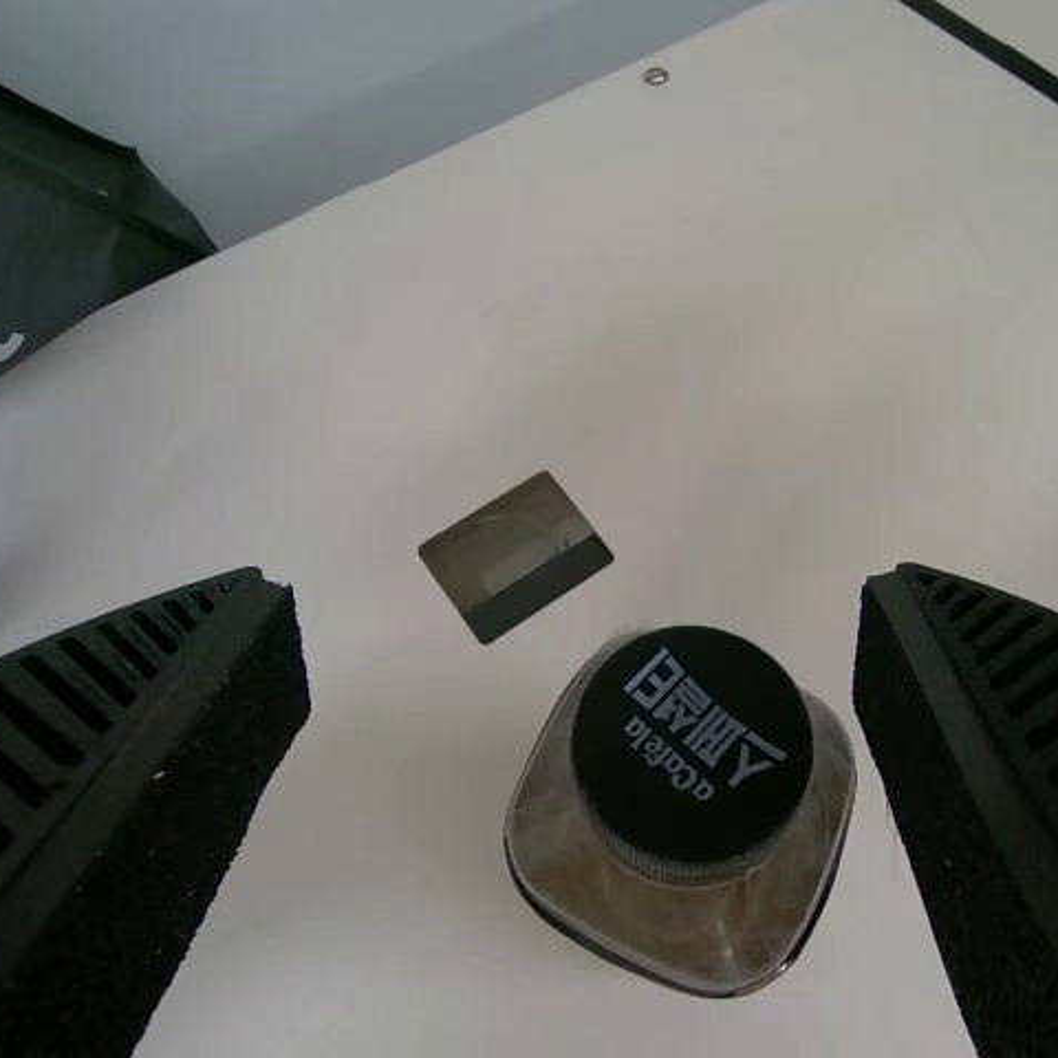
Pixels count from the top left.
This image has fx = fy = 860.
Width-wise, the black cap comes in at 3.9 cm.
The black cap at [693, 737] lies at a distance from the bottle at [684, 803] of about 1.0 cm.
